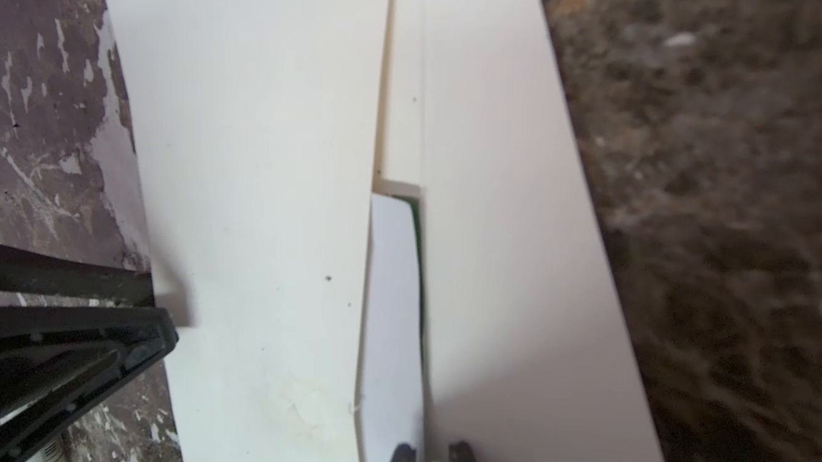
### How should I move — left/right, up/down — so the gripper aims at the letter at (x=392, y=304)? (in inches) A rough figure will do. Reply in plain English.
You'd go 0 in to the left and 1 in up.

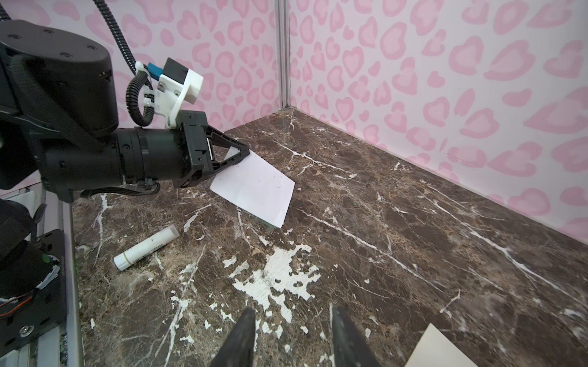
### How should I move — left/right, up/down — so the gripper aims at the envelope? (in inches) A rough figure will do. Reply in plain English.
You'd go 7 in to the right and 8 in down.

